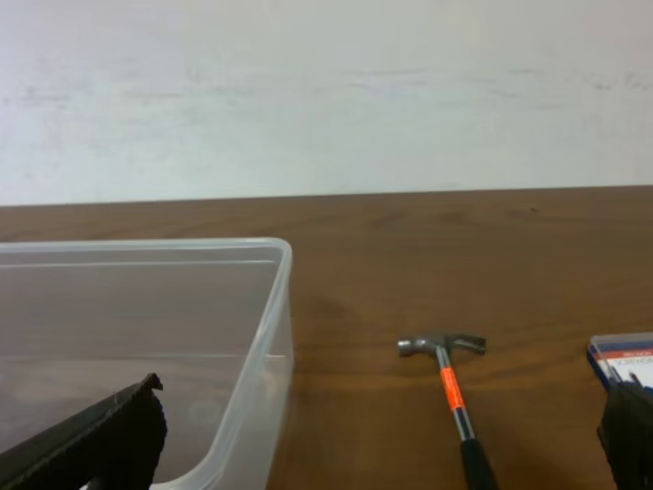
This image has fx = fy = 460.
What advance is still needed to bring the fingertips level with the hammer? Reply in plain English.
That'd be 22.0 cm.
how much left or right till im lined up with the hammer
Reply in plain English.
It's 4.1 cm right.
